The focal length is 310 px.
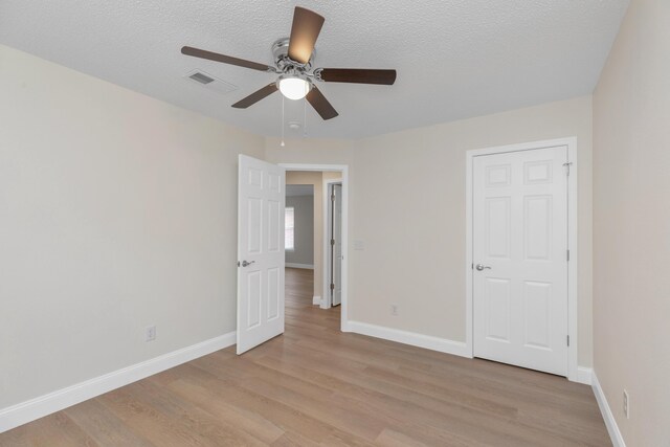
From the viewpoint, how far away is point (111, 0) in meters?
1.62

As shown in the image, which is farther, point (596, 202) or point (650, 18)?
point (596, 202)

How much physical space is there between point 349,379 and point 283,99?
258cm

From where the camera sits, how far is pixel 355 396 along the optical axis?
2.50 m

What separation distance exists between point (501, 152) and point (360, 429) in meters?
2.78

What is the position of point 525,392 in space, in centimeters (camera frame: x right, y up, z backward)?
(157, -139, -257)

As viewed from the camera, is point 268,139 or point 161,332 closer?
point 161,332

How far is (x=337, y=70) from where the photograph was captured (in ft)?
5.56

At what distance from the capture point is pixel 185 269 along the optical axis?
314 centimetres

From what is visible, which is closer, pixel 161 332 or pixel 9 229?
pixel 9 229

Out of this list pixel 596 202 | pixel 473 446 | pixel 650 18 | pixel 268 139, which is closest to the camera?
pixel 650 18

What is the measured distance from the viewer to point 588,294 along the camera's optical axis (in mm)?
2713

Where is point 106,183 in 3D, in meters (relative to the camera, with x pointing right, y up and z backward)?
(-1.86, 0.32, -2.55)

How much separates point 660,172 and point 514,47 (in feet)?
3.81

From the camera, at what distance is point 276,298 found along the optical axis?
3.85 metres

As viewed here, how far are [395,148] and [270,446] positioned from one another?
316 centimetres

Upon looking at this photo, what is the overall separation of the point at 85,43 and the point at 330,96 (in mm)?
1729

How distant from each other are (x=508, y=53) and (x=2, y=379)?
393cm

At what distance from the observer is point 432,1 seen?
158 cm

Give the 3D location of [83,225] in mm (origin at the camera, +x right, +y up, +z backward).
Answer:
(-1940, -16, -2408)

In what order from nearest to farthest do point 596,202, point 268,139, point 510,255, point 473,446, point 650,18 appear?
point 650,18, point 473,446, point 596,202, point 510,255, point 268,139

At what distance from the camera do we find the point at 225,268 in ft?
11.7

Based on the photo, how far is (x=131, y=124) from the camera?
2703 millimetres
